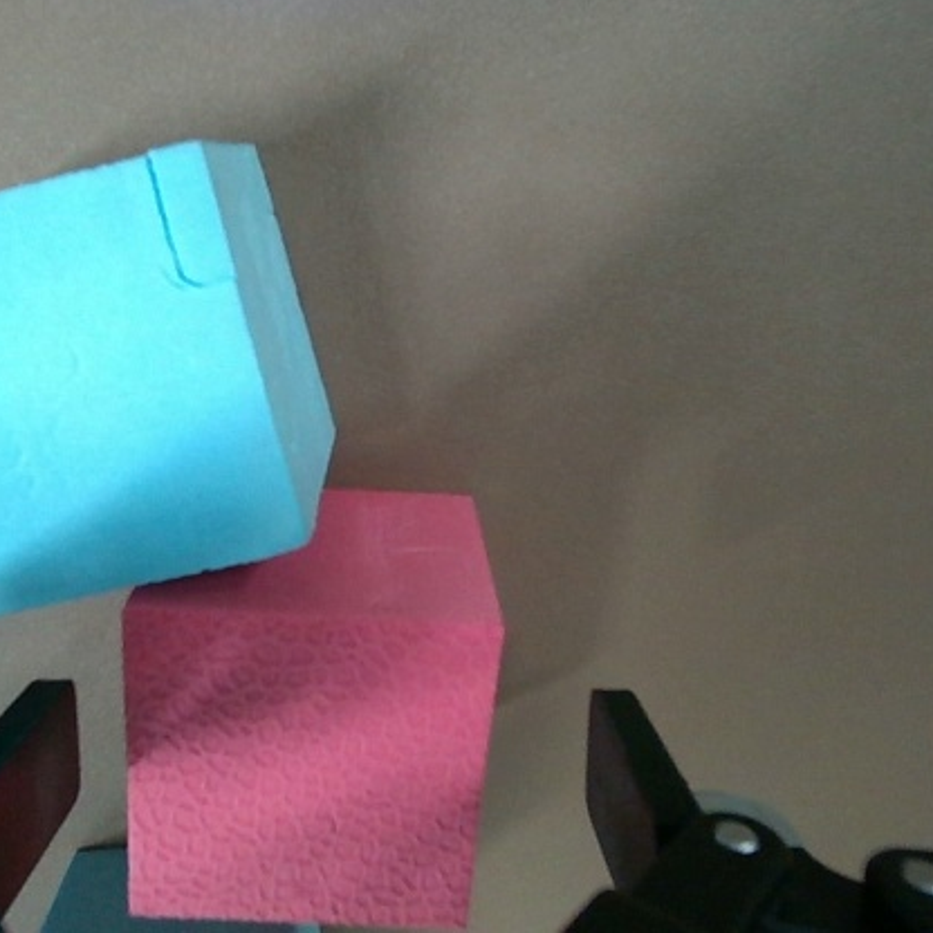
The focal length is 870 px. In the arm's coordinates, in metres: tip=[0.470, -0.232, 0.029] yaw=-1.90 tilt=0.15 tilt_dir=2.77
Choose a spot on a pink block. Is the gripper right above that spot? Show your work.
Pink block: pixel (310, 712)
Where the gripper would land: (333, 733)
Error right in the image ≈ -0.002 m
Error up in the image ≈ 0.019 m
Image right, in the arm's axes = (cos(yaw), sin(yaw)) = (cos(-1.90), sin(-1.90)) = (-0.323, -0.946)
Image up, in the arm's axes = (-sin(yaw), cos(yaw)) = (0.946, -0.323)
Move = error right × image right + error up × image up = -0.002 × (-0.323, -0.946) + 0.019 × (0.946, -0.323) = (0.019, -0.004) m
New position = tip + move = (0.470, -0.232) + (0.019, -0.004) = (0.489, -0.236) m
Length of the move = √(0.019² + (-0.004)²) = 0.019 m
Lined up (within 0.02 m)? 0.019 < 0.02, so yes
